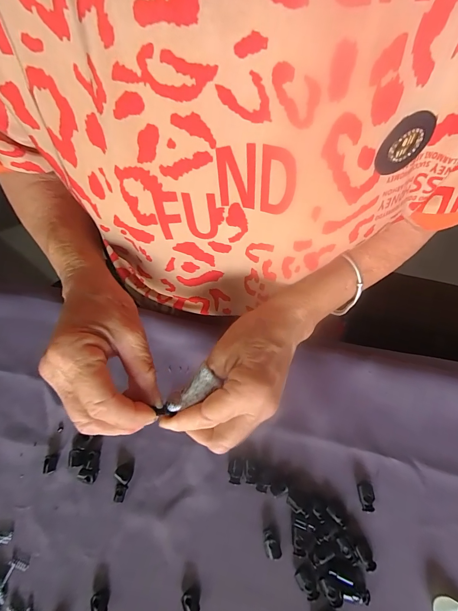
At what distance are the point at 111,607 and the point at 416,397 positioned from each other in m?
0.31

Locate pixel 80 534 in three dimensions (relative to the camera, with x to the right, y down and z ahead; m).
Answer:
(-0.125, 0.193, 0.262)

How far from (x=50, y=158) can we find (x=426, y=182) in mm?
257

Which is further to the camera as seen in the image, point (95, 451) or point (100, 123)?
point (95, 451)

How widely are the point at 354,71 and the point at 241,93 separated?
0.05 meters

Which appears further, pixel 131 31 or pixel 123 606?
pixel 123 606

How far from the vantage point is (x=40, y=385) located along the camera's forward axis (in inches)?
12.01

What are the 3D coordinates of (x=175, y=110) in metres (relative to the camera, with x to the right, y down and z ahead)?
(-0.027, -0.099, 0.158)

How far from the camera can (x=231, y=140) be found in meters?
0.17

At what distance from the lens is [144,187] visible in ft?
0.65

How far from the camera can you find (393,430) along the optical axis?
0.928ft

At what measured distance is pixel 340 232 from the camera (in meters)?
0.21

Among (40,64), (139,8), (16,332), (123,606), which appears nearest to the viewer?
(139,8)

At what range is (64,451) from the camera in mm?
284

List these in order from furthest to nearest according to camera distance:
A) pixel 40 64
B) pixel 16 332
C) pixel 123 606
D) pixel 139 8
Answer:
pixel 16 332
pixel 123 606
pixel 40 64
pixel 139 8

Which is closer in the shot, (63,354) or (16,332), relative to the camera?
(63,354)

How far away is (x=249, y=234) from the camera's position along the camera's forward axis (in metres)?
0.23

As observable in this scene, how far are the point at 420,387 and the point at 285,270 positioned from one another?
179 mm

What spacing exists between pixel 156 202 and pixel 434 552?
0.35m

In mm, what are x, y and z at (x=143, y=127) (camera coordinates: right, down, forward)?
(-46, -96, 169)

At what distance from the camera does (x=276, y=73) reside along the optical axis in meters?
0.14

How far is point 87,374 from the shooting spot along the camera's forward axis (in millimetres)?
189

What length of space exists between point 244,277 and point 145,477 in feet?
0.65
